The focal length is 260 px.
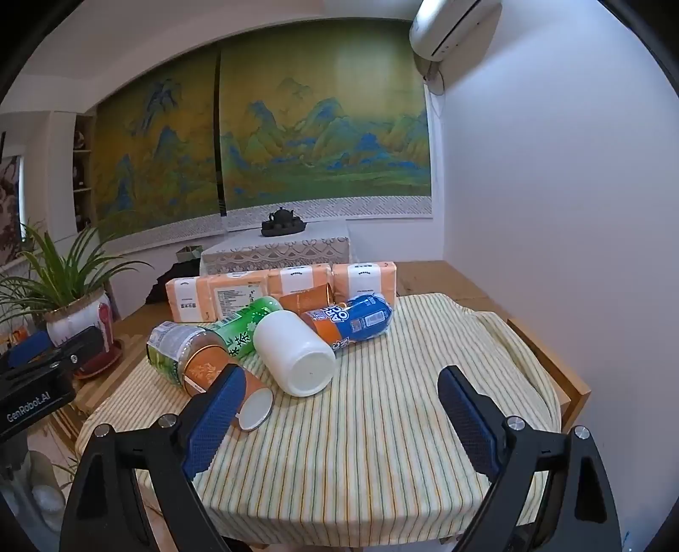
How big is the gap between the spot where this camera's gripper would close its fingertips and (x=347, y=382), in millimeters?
190

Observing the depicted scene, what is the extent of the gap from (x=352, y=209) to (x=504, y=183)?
1.034 meters

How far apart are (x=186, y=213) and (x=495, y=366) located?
2.079 meters

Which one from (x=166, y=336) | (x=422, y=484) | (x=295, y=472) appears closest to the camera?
(x=422, y=484)

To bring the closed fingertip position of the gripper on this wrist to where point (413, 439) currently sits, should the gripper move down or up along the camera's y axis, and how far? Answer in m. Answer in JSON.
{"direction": "down", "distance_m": 0.104}

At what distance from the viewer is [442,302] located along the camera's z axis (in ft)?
1.574

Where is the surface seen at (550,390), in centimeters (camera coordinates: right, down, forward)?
(27.7, 12.7, 24.5)

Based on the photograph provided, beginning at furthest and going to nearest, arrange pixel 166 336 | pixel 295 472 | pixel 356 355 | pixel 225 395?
pixel 356 355
pixel 166 336
pixel 295 472
pixel 225 395

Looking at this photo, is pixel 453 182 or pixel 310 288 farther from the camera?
pixel 453 182

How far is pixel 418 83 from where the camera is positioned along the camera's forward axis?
134.3 cm

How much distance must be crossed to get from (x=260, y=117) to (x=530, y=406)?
198.7 centimetres

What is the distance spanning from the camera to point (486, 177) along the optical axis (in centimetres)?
109.3

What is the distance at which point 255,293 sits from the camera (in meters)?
0.450

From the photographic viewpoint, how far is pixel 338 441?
0.223 m

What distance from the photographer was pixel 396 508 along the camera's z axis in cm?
15.0

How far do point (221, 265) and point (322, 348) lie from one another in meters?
1.041

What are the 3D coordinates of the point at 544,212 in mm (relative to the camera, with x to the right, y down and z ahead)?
(757, -302, 716)

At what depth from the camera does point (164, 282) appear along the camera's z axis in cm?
142.1

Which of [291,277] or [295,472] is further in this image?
[291,277]

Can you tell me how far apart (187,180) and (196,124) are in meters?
0.442

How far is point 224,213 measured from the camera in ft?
5.596

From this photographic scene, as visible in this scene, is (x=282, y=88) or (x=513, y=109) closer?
(x=513, y=109)

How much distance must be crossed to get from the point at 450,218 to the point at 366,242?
61.6 cm

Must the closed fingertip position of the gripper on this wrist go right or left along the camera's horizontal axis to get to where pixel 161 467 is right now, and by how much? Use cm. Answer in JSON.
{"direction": "left", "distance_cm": 4.8}

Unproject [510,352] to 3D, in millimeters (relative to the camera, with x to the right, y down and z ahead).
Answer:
(270, 92, 344)

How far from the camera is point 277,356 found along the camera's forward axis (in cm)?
26.8

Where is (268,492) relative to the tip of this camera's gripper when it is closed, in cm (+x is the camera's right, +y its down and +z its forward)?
(-6.2, 13.1, 3.9)
